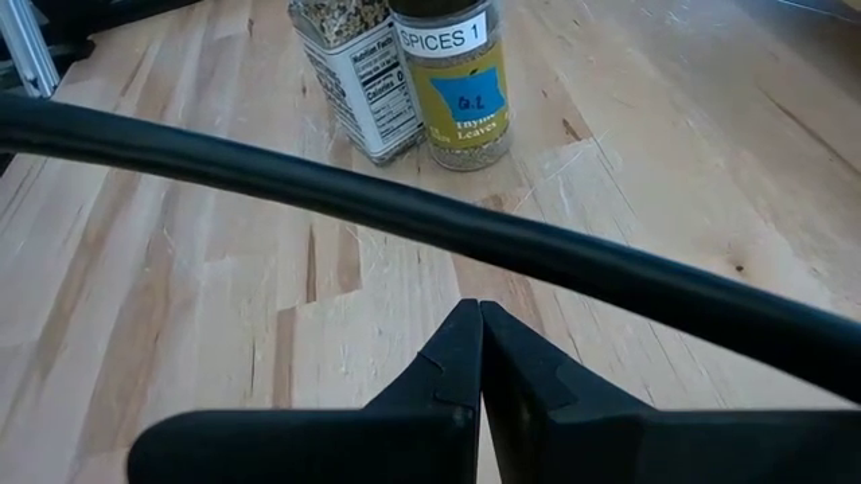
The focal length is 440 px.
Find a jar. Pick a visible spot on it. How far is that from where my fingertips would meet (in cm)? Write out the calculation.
Where the fingertips would meet: pixel (479, 320), depth: about 10.9 cm
Jar: pixel (450, 28), depth: about 16.4 cm
Forward = object depth - fingertip depth = 16.4 - 10.9 = 5.5 cm
Right of the fingertips: about -0.6 cm
Down from the fingertips: about -10.1 cm
Straight-line distance = sqrt(forward^2 + right^2 + down^2) = sqrt(5.5^2 + (-0.6)^2 + (-10.1)^2) = 11.5 cm
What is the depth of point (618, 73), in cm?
24.9
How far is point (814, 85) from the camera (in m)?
0.21
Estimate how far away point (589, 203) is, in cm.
20.2
